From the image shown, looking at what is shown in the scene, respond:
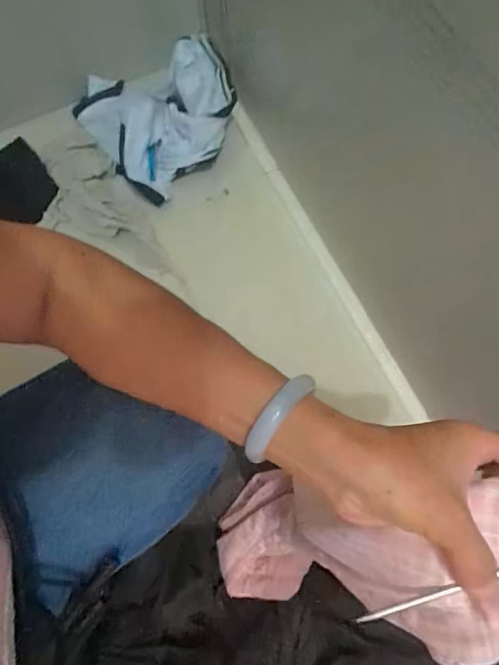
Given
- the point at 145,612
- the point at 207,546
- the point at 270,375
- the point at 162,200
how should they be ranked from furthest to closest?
the point at 162,200, the point at 207,546, the point at 145,612, the point at 270,375

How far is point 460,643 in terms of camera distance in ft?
0.826

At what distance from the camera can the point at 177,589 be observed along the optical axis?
0.519 meters

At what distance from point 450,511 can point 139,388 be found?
191 millimetres

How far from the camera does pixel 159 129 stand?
75.4 cm

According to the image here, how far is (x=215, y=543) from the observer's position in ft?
1.801

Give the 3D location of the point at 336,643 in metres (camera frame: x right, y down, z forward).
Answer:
(0.104, 0.370, 0.528)

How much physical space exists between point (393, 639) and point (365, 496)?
0.423 m

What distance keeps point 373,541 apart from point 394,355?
420 millimetres

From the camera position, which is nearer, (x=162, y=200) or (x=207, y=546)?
(x=207, y=546)

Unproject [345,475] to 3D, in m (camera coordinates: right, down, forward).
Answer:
(0.049, 0.074, 0.228)

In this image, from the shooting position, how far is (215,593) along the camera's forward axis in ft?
1.727

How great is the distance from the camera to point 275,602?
0.534 m

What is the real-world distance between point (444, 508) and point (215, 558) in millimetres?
398

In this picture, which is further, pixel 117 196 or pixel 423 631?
pixel 117 196

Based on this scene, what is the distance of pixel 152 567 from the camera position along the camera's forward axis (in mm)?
525

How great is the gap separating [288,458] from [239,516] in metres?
0.321

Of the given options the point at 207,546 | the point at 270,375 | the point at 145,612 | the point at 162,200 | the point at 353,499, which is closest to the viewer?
the point at 353,499

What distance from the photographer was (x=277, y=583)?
1.737 feet

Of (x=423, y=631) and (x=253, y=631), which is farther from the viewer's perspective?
(x=253, y=631)

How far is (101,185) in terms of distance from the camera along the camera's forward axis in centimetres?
73.9

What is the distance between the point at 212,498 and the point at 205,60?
0.671 m

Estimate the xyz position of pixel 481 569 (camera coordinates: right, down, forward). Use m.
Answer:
(0.119, 0.122, 0.227)
